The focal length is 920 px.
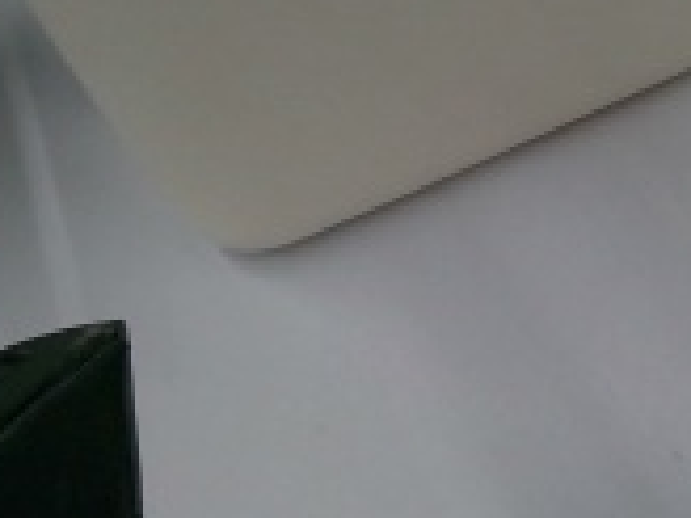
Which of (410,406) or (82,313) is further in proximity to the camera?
(82,313)

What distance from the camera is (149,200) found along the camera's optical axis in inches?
13.89

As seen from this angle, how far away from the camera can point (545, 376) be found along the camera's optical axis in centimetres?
27.0

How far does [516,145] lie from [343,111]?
0.233 feet

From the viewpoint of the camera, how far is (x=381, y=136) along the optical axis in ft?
0.937

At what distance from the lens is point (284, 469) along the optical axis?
0.274m

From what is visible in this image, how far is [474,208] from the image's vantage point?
1.029ft

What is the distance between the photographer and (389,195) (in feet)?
1.014

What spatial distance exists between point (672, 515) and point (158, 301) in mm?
182

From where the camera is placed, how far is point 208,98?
0.258 metres

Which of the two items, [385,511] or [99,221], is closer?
[385,511]

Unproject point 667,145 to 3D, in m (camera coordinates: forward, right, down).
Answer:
(0.310, 0.113, -0.040)

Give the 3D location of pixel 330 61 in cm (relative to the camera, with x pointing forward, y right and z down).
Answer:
(25.8, -0.3, -5.5)

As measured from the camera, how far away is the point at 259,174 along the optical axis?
0.284 m

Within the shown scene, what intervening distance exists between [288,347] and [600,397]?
100 mm

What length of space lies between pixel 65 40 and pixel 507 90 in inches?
5.08

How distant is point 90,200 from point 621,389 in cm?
20.9

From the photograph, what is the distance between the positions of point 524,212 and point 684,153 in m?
0.060

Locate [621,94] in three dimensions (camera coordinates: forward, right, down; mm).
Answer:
(311, 97, -57)

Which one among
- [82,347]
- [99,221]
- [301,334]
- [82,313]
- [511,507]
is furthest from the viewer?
[99,221]

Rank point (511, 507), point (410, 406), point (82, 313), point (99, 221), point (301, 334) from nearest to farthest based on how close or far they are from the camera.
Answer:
point (511, 507) < point (410, 406) < point (301, 334) < point (82, 313) < point (99, 221)

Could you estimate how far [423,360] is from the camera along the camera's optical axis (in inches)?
11.18

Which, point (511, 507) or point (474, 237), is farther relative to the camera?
point (474, 237)
